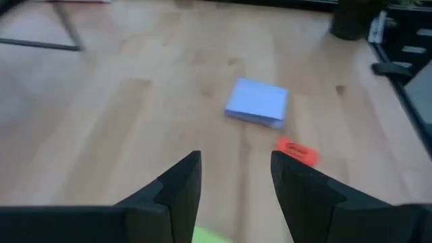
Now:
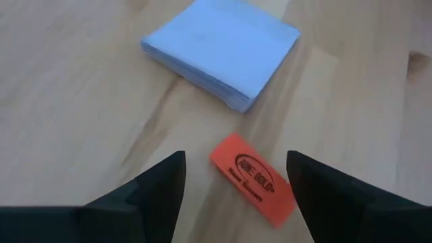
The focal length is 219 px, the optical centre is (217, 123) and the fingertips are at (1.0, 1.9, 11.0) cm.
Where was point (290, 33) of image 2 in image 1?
[283, 90]
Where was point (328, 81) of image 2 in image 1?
[307, 106]
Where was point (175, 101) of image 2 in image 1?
[248, 132]
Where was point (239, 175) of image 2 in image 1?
[290, 151]
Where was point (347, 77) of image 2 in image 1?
[314, 103]
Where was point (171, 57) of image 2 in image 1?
[241, 112]
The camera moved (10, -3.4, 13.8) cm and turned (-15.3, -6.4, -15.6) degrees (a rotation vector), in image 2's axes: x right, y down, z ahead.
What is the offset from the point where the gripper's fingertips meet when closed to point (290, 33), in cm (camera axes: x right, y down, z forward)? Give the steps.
In image 1: (283, 90)
Lens distortion: small
With the camera's turn undone = (283, 90) rotated by (15.3, 6.4, 15.6) degrees = (332, 49)
Parallax in x = 332 - 290 = 42 px
Pixels from centre = 332 - 217 = 115 px
Depth = (focal length * move right - pixels from centre * move ahead) / parallax = (219 * 10 - 115 * 13.8) / 42 = (2190 - 1587) / 42 = 603 / 42 = 14.4 cm
Right of the camera = (x - centre x) * depth / focal length = (290 - 217) * 14.4 / 219 = 4.8 cm
Down from the camera = (y - centre y) * depth / focal length = (33 - 123) * 14.4 / 219 = -5.9 cm
From the fingertips = (right, down, depth) - fingertips = (4.8, -5.9, 14.4) - (1.0, 1.9, 11.0) = (3.8, -7.8, 3.4) cm
If I closed now, would that point be between the fingertips? no
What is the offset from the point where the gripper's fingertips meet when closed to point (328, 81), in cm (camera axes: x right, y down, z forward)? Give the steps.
In image 1: (307, 106)
Lens distortion: small
With the camera's turn undone = (307, 106) rotated by (15.3, 6.4, 15.6) degrees = (352, 74)
Parallax in x = 352 - 328 = 24 px
Pixels from centre = 352 - 217 = 135 px
Depth = (focal length * move right - pixels from centre * move ahead) / parallax = (219 * 10 - 135 * 13.8) / 24 = (2190 - 1863) / 24 = 327 / 24 = 13.6 cm
Right of the camera = (x - centre x) * depth / focal length = (328 - 217) * 13.6 / 219 = 6.9 cm
Down from the camera = (y - centre y) * depth / focal length = (81 - 123) * 13.6 / 219 = -2.6 cm
From the fingertips = (right, down, depth) - fingertips = (6.9, -2.6, 13.6) - (1.0, 1.9, 11.0) = (5.9, -4.5, 2.6) cm
If I closed now, would that point be between the fingertips? no
